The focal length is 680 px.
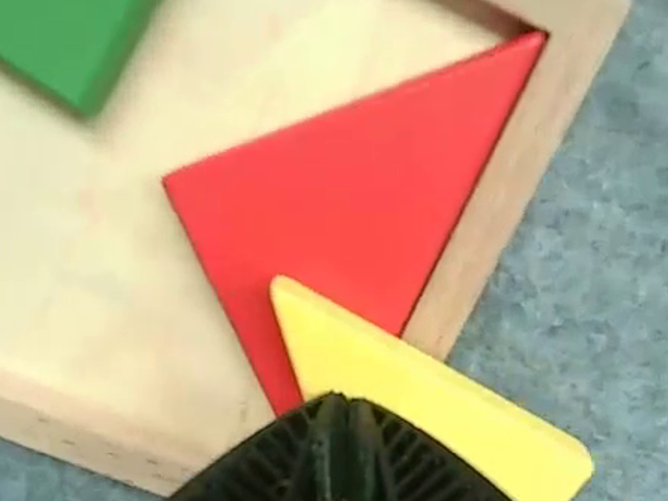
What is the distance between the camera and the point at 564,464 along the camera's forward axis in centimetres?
11.8

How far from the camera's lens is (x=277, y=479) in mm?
99

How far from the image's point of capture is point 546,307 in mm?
127

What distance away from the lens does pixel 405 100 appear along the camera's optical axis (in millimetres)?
114

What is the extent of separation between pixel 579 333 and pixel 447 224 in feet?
0.116

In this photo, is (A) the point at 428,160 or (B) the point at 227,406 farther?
(B) the point at 227,406

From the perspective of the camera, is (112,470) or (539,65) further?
(112,470)

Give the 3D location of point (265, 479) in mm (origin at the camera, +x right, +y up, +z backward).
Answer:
(-10, -34, -100)

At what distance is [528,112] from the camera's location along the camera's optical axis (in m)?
0.112

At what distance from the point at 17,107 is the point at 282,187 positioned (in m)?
0.048

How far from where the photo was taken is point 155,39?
4.72 inches

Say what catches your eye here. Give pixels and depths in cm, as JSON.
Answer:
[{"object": "red triangle", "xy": [360, 209], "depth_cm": 12.0}, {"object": "yellow triangle", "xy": [465, 420], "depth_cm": 11.8}]

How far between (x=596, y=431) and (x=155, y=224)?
95 mm

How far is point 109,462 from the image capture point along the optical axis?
0.142m

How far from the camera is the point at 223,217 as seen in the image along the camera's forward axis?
0.122 meters

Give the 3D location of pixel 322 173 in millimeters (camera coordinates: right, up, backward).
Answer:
(-2, 13, -118)

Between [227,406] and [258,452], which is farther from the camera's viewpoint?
[227,406]

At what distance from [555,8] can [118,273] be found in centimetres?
9.0
